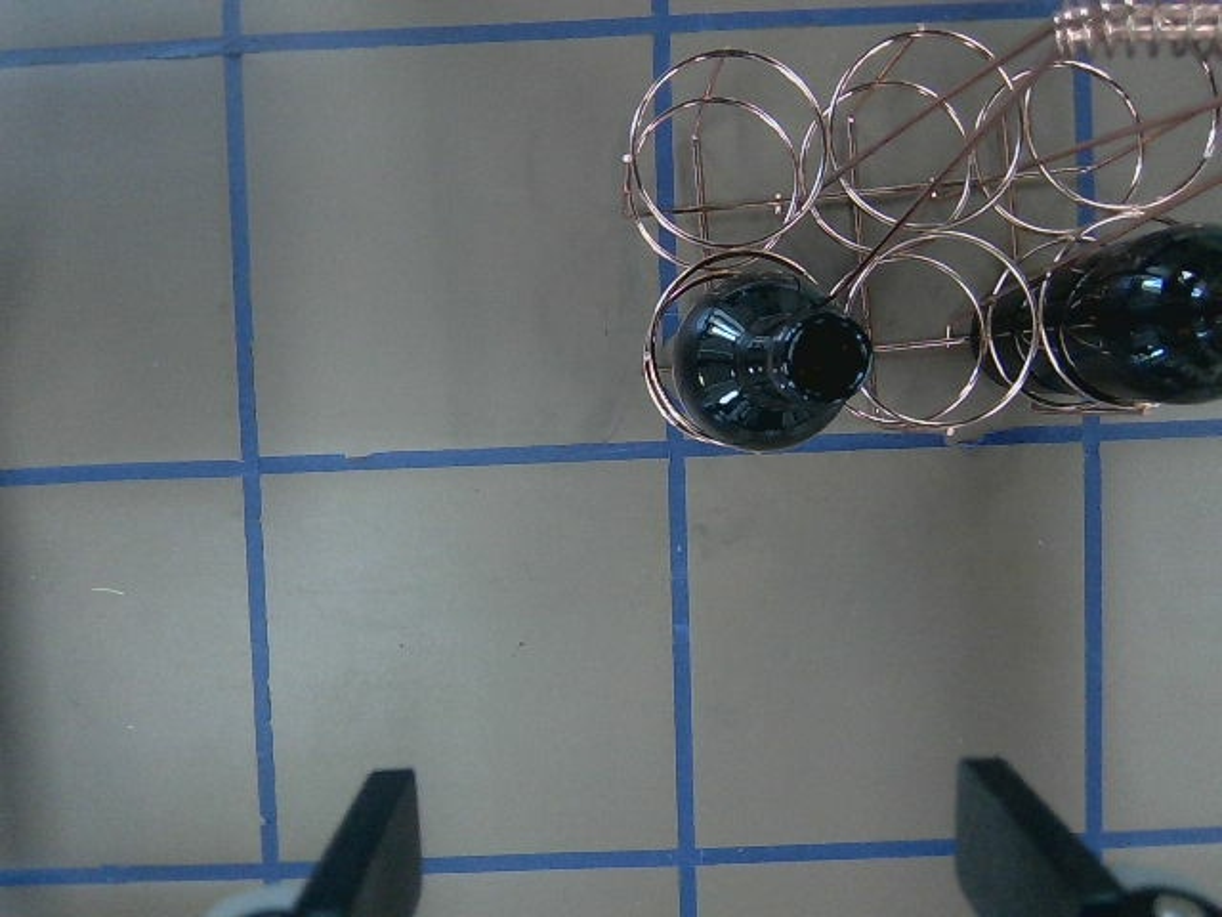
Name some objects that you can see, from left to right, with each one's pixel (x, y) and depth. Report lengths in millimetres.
dark glass bottle: [764, 362], 291 mm
dark glass bottle: [1140, 319], 340 mm

